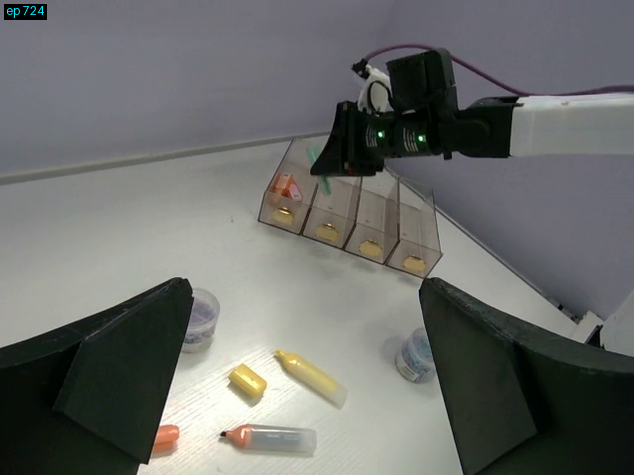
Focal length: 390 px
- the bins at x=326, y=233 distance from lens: 0.653 m
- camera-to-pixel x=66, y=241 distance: 0.513 m
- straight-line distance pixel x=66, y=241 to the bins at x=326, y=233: 0.376 m
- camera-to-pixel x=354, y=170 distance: 0.533 m
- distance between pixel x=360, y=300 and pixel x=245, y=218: 0.238 m
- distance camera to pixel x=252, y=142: 0.862 m
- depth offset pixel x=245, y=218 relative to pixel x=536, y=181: -0.106 m
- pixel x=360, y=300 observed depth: 0.606 m
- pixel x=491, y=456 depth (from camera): 0.091 m
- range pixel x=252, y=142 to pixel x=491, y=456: 0.841 m
